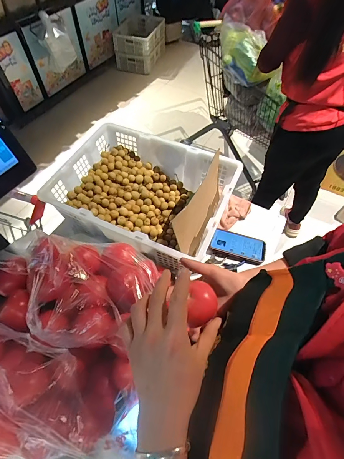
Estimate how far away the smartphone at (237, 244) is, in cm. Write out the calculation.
Opposite edges: (211, 240), (265, 255)
True size parallel to the image plane ≈ 16.7 cm
Apparent size = √((265 − 211)² + (255 − 240)²) = 56 px
Focal length ≈ 270 px
Distance = focal length × true size ÷ apparent size = 270 × 16.7 ÷ 56 = 80.5 cm
